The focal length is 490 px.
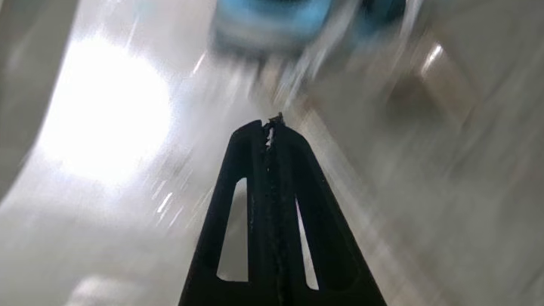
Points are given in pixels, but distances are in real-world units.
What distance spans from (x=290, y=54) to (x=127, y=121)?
0.20m

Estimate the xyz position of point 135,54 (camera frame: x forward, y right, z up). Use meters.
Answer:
(0.557, -0.160, 0.116)

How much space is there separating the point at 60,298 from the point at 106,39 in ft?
1.00

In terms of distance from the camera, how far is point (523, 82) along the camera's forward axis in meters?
0.65

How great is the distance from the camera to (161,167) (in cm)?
56.6

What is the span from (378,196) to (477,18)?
0.822 ft

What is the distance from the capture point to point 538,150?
2.141ft

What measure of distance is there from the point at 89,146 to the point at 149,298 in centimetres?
19.4

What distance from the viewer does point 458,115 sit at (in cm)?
62.6

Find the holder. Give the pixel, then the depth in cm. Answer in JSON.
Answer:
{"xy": [273, 3], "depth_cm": 42.9}

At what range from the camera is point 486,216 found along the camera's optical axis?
2.085 feet

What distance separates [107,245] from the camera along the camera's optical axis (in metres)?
0.55

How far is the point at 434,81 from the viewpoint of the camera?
61.5 cm

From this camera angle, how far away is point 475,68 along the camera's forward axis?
62.8 centimetres

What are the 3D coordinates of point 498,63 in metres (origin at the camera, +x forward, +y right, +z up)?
(0.637, 0.279, 0.112)
